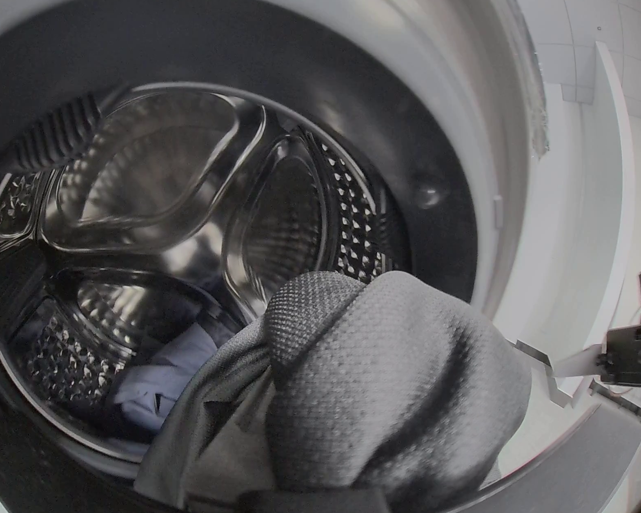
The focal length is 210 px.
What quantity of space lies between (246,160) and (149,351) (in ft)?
1.208

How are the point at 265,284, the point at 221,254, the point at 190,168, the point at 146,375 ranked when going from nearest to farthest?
the point at 146,375, the point at 190,168, the point at 221,254, the point at 265,284

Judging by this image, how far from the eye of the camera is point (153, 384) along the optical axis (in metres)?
0.186

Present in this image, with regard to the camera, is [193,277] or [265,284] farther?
[265,284]

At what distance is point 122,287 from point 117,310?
0.050 metres

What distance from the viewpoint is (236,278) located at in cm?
32.0

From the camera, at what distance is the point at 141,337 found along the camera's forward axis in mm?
287

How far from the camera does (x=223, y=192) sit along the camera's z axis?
0.876ft

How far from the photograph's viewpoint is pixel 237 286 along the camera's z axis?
0.325 meters

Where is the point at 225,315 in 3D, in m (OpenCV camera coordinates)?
(-0.162, 0.104, 0.338)

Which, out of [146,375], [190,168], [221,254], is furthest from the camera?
[221,254]

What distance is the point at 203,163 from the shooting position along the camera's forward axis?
24.9cm

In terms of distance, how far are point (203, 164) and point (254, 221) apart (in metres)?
0.116

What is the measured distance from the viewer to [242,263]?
1.057 feet

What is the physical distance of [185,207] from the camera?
24.3 cm

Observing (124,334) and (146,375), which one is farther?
(124,334)

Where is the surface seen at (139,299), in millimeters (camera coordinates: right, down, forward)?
(-288, 74, 269)

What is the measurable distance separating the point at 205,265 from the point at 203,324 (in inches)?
4.85

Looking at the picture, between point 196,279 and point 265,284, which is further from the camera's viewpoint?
point 265,284

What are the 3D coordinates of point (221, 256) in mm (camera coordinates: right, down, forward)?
(-144, 1, 293)

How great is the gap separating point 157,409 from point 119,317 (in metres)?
0.176

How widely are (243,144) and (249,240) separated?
14.8cm

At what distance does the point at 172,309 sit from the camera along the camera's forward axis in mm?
305
